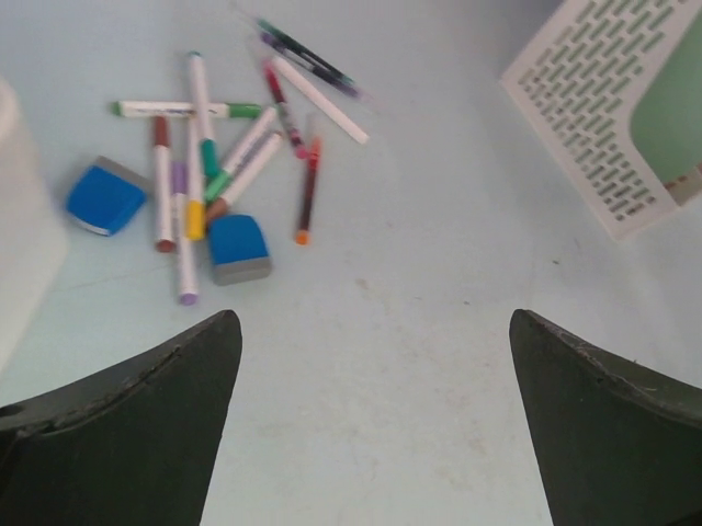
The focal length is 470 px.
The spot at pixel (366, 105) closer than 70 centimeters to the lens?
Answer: yes
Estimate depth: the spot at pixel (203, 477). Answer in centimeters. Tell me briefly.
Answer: I'd say 12.1 centimeters.
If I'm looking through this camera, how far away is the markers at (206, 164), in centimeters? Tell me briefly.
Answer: It's about 39.9 centimeters away.
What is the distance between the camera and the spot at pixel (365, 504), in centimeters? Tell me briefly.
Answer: I'd say 35.3 centimeters.
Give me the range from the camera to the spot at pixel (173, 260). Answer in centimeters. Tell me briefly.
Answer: Approximately 37.5 centimeters.
